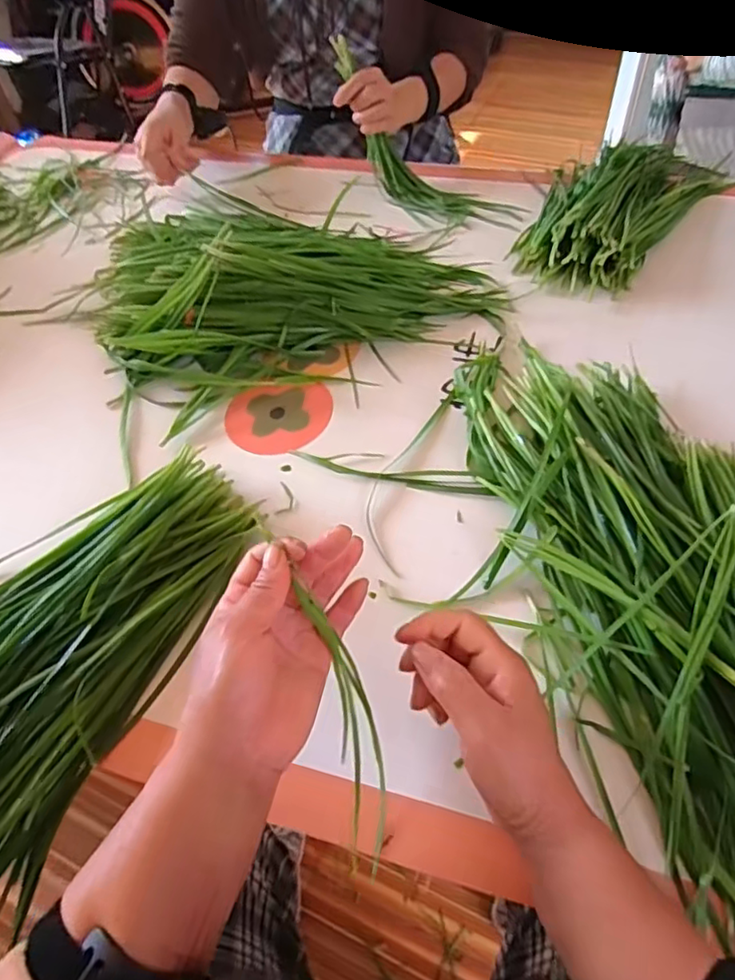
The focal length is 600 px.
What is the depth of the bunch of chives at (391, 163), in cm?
73.3
